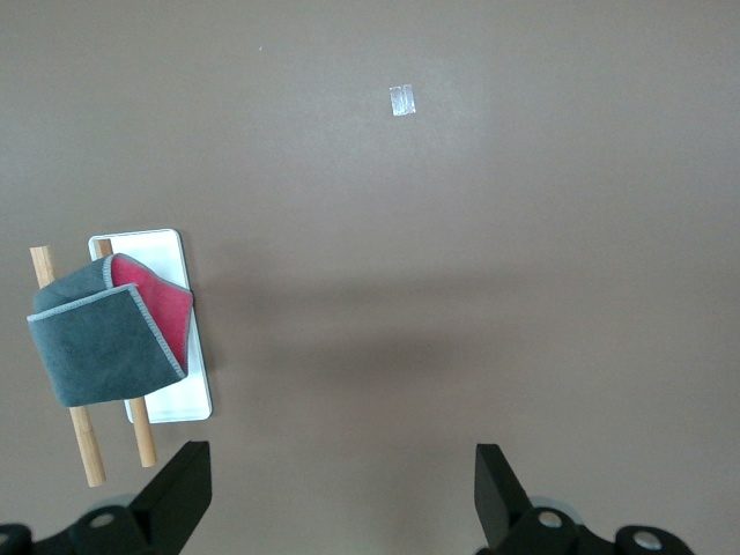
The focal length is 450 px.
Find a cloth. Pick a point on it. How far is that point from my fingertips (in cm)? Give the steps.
Where the fingertips would meet: pixel (345, 451), depth: about 16.4 cm
Cloth: pixel (109, 324), depth: about 42.3 cm
Forward = object depth - fingertip depth = 42.3 - 16.4 = 25.9 cm
Right of the fingertips: about -24.1 cm
Down from the fingertips: about -2.2 cm
Distance = sqrt(forward^2 + right^2 + down^2) = sqrt(25.9^2 + (-24.1)^2 + (-2.2)^2) = 35.4 cm
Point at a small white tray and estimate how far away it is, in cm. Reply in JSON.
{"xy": [180, 401], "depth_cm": 56.4}
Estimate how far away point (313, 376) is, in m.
0.56
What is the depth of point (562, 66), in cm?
48.0
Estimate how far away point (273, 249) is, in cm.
52.9
